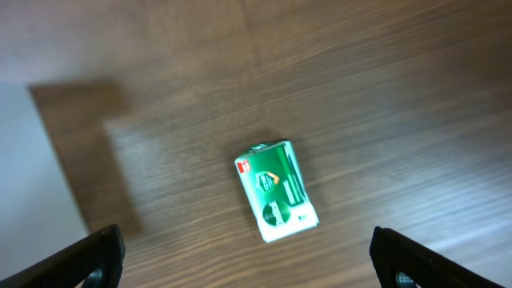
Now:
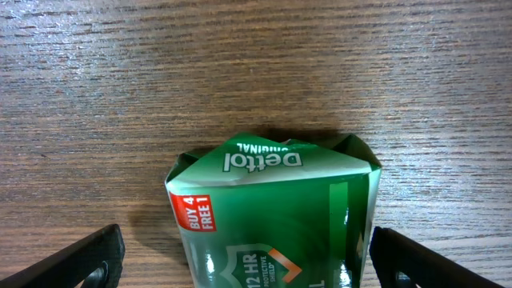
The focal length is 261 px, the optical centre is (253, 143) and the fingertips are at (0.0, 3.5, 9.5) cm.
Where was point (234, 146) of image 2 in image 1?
[251, 148]
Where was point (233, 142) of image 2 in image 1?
[251, 147]
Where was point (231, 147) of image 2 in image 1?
[251, 149]
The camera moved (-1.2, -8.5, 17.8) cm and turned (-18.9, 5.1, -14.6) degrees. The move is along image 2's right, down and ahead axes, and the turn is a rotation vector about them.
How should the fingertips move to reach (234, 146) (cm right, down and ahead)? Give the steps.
Match in image 1: (251, 148)
Lens distortion: small
Without the rotation = (251, 148) rotated by (18.9, -5.1, 14.6) degrees = (237, 56)
Shift in y = 56 - 146 = -90 px
Pixels from centre = 56 - 143 = -87 px
Depth = (focal length * move down - pixels from centre * move ahead) / shift = (261 * (-8.5) - (-87) * 17.8) / (-90) = (-2218.5 - (-1548.6)) / (-90) = -669.9 / (-90) = 7.4 cm
Right of the camera = (x - centre x) * depth / focal length = (234 - 253) * 7.4 / 261 = -0.5 cm
Down from the camera = (y - centre y) * depth / focal length = (146 - 143) * 7.4 / 261 = 0.1 cm
From the fingertips = (right, down, depth) - fingertips = (-0.5, 0.1, 7.4) - (0.0, 3.5, 9.5) = (-0.5, -3.4, -2.1) cm
Between the fingers? no
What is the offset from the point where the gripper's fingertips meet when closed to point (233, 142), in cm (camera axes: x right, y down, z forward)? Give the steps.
Match in image 1: (251, 147)
Lens distortion: small
Without the rotation = (251, 147) rotated by (18.9, -5.1, 14.6) degrees = (237, 55)
Shift in y = 55 - 142 = -87 px
Pixels from centre = 55 - 143 = -88 px
Depth = (focal length * move down - pixels from centre * move ahead) / shift = (261 * (-8.5) - (-88) * 17.8) / (-87) = (-2218.5 - (-1566.4)) / (-87) = -652.1 / (-87) = 7.5 cm
Right of the camera = (x - centre x) * depth / focal length = (233 - 253) * 7.5 / 261 = -0.6 cm
Down from the camera = (y - centre y) * depth / focal length = (142 - 143) * 7.5 / 261 = 0.0 cm
From the fingertips = (right, down, depth) - fingertips = (-0.6, 0.0, 7.5) - (0.0, 3.5, 9.5) = (-0.6, -3.5, -2.0) cm
Between the fingers? no
